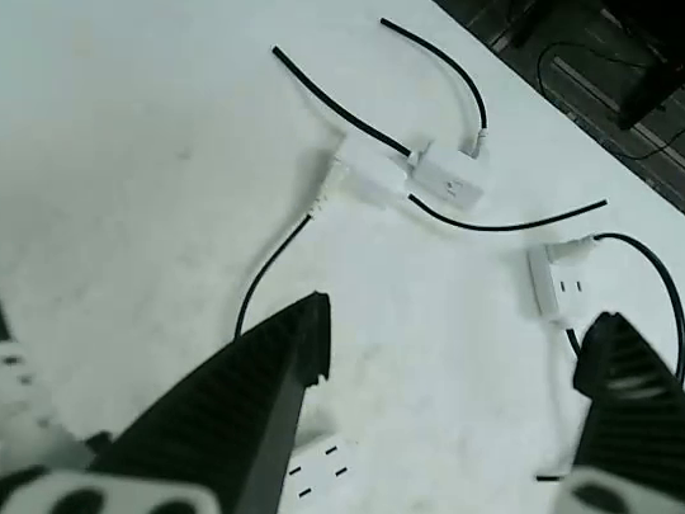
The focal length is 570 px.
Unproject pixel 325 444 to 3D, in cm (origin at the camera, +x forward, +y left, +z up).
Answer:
(32.0, 0.9, -10.4)

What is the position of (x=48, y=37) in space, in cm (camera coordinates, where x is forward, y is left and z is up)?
(38.8, 19.5, 14.6)

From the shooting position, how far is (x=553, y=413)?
1.188ft

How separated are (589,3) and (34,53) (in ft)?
5.28

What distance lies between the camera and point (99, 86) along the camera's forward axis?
382 mm

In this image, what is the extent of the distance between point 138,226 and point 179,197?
0.03 metres

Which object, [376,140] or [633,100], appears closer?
[376,140]

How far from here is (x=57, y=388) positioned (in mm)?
320

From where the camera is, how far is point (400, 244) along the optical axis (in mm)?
382

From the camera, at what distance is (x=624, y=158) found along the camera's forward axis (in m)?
1.43

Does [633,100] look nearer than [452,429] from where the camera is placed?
No

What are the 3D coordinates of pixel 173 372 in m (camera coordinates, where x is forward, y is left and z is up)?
(0.332, 0.096, -0.065)

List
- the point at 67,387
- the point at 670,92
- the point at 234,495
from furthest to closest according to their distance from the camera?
1. the point at 670,92
2. the point at 67,387
3. the point at 234,495

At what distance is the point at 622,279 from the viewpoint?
15.90 inches

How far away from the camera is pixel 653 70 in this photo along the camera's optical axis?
59.08 inches

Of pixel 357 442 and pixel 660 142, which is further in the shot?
pixel 660 142

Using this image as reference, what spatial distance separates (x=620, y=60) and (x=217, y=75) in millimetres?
1473

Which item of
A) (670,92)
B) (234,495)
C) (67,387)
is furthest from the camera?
(670,92)

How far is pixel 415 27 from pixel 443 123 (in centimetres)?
8.7

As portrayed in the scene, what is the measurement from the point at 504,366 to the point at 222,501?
1.031 ft

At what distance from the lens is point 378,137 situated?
39.9 cm

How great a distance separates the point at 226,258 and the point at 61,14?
207 mm

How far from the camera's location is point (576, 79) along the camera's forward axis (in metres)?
1.48
